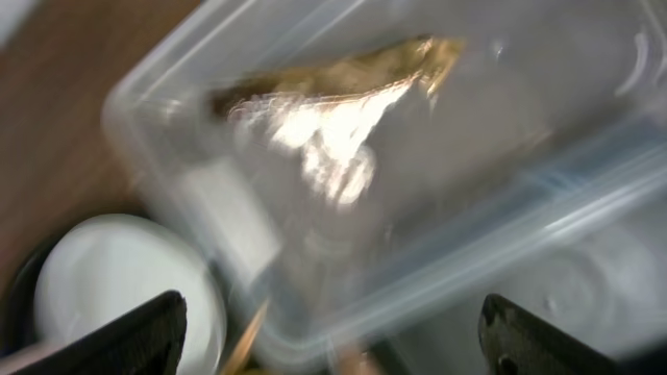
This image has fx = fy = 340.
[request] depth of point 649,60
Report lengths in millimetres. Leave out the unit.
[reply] 222
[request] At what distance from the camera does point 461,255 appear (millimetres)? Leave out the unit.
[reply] 264
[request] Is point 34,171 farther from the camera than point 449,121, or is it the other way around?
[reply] point 34,171
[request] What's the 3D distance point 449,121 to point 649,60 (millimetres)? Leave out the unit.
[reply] 131
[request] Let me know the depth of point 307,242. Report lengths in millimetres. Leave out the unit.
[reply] 283
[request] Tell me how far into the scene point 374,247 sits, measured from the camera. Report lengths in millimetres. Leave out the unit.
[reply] 274
